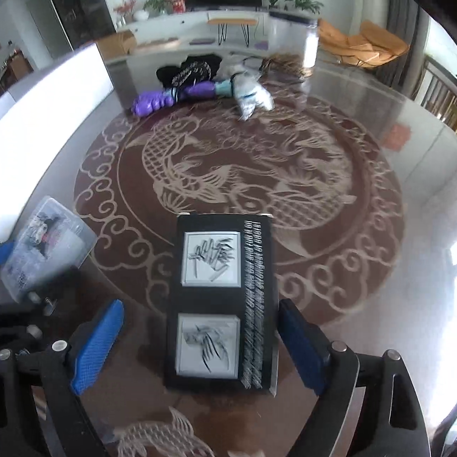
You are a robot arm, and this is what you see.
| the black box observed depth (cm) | 10.4 |
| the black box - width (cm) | 5.6 |
